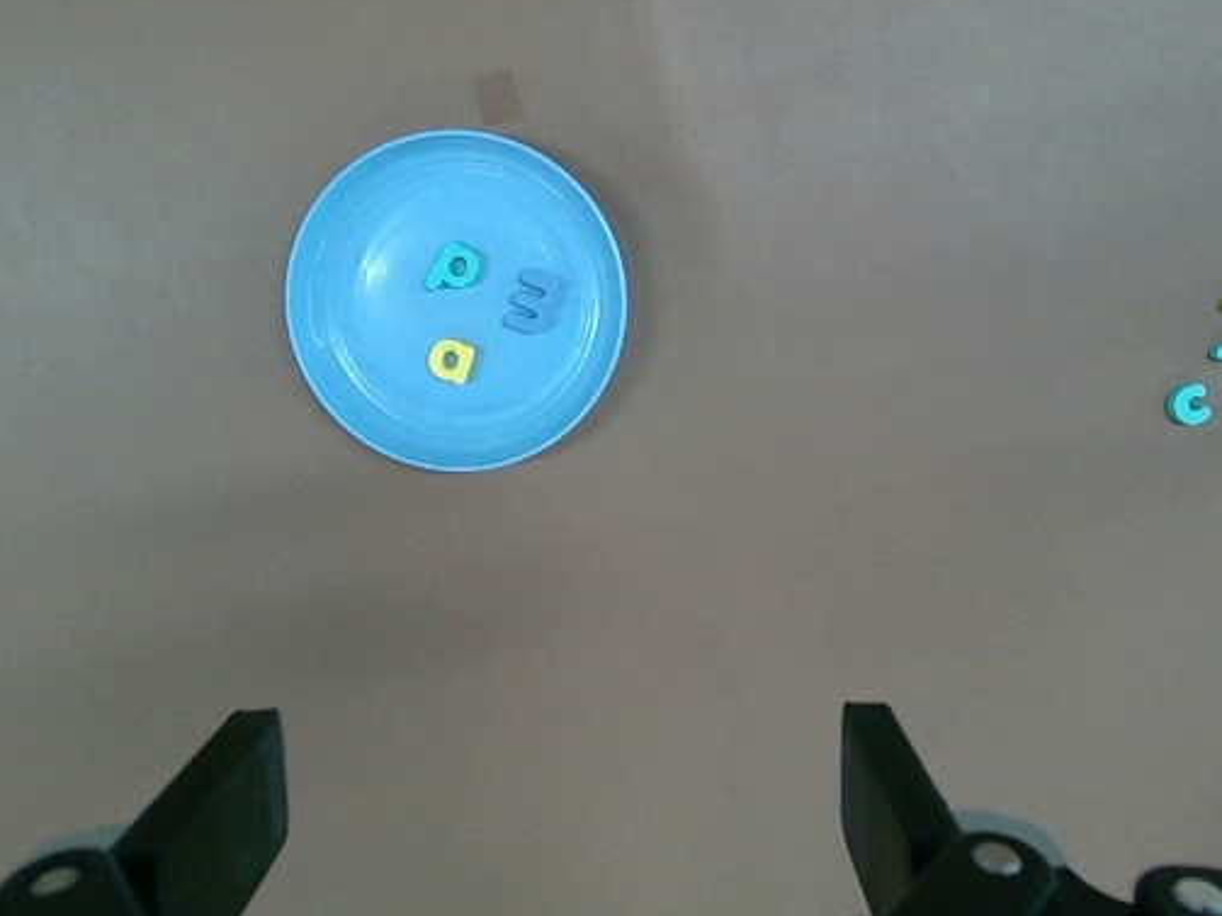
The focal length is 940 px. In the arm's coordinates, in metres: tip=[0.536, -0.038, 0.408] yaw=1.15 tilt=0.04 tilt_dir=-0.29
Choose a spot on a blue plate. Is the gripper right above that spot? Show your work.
Blue plate: pixel (455, 285)
Where the gripper would land: (607, 384)
Offset right in the image ≈ -0.090 m
Offset up in the image ≈ 0.063 m
Image right, in the arm's axes = (cos(yaw), sin(yaw)) = (cos(1.15), sin(1.15)) = (0.408, 0.913)
Image up, in the arm's axes = (-sin(yaw), cos(yaw)) = (-0.913, 0.408)
Move = offset right · image right + offset up · image up = -0.090 · (0.408, 0.913) + 0.063 · (-0.913, 0.408) = (-0.094, -0.056) m
Target = tip + move = (0.536, -0.038) + (-0.094, -0.056) = (0.442, -0.094) m
Length of the move = √((-0.094)² + (-0.056)²) = 0.109 m
Lined up (within 0.02 m)? 0.109 ≥ 0.02, so no
